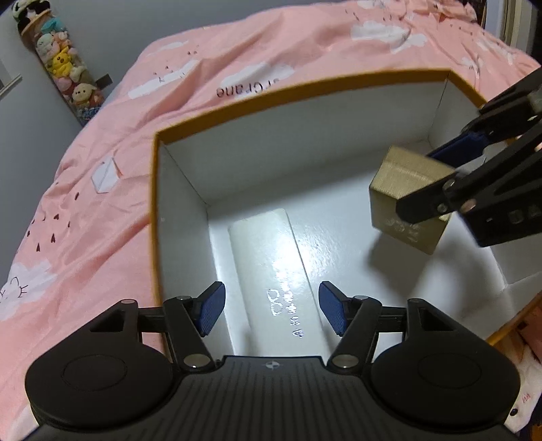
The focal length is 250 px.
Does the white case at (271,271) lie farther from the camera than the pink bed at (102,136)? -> no
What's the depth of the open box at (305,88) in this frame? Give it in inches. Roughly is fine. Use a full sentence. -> The distance from the camera to the open box at (305,88) is 7 in.
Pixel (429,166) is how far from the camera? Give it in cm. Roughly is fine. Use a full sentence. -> The estimated depth of pixel (429,166) from the camera is 15 cm.
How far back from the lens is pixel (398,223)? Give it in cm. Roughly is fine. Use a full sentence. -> The distance between the lens and pixel (398,223) is 16 cm.
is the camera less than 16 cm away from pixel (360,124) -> no
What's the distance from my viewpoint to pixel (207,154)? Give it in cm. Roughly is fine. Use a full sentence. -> Pixel (207,154) sits 22 cm from the camera.
